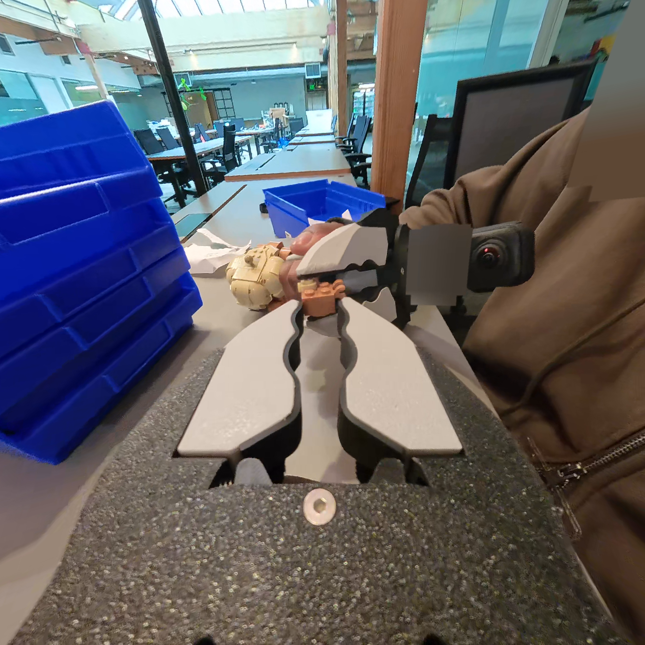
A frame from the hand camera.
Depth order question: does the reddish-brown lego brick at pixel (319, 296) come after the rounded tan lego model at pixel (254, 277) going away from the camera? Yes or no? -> no
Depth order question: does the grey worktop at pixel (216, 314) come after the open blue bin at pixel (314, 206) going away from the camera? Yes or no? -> no
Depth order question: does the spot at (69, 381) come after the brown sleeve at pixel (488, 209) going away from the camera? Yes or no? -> no
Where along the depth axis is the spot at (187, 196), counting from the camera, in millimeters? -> It's about 4034 millimeters away.
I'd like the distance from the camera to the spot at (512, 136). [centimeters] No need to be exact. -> Approximately 63 centimeters.
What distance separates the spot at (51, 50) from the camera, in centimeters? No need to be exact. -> 494 centimeters.
